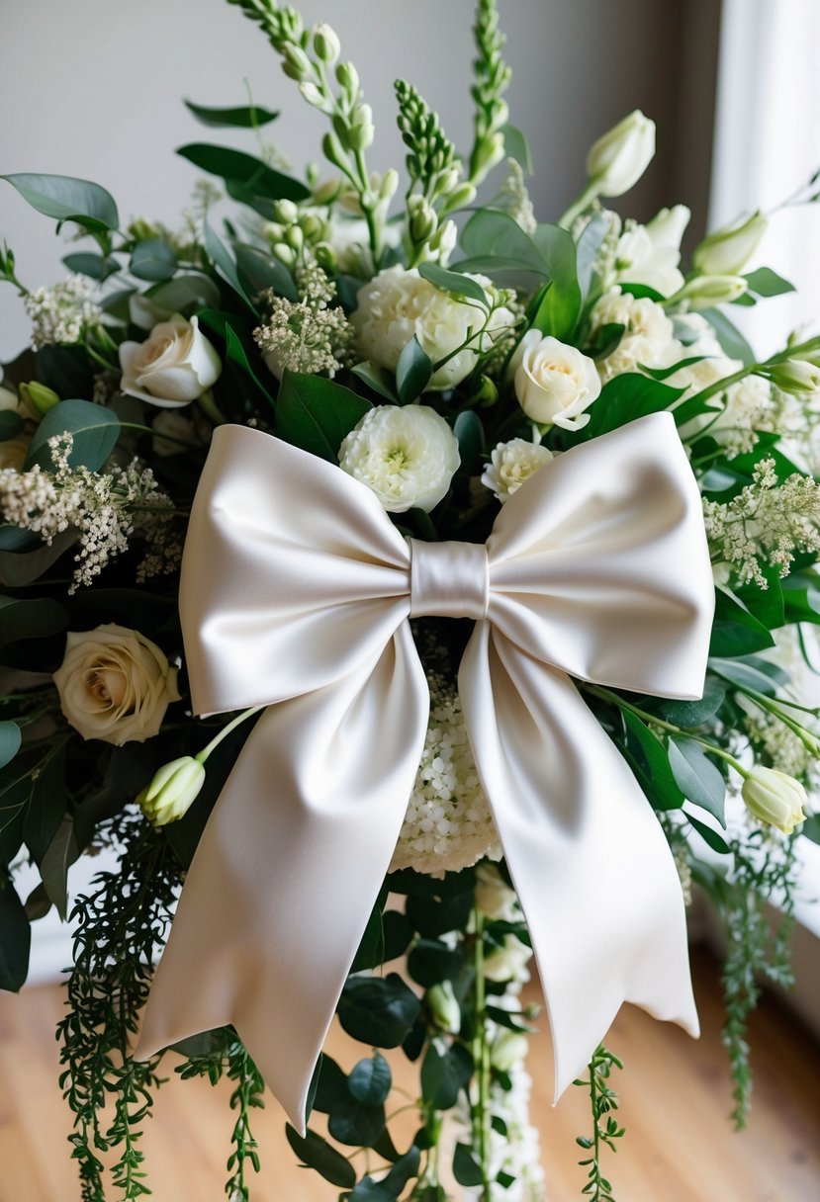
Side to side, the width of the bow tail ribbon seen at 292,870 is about 100 mm.
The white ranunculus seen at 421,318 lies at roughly 958 mm from the camera.
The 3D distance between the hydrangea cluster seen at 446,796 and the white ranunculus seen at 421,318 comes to 291 mm.
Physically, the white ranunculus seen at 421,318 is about 86 mm in length.
